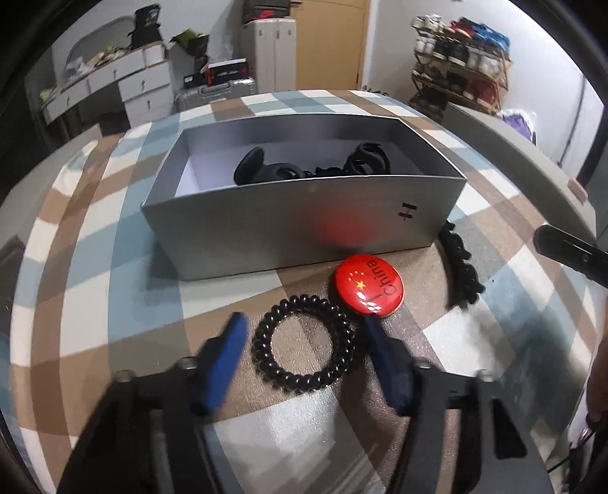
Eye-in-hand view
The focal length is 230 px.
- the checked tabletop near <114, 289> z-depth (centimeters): 13.1
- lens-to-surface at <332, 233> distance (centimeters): 13.0
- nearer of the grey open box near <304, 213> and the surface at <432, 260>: grey open box near <304, 213>
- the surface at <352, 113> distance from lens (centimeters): 33.8
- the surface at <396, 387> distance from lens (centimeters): 6.7
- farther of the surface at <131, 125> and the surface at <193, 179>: surface at <131, 125>
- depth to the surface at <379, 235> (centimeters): 13.9
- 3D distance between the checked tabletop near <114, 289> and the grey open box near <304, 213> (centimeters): 14.9
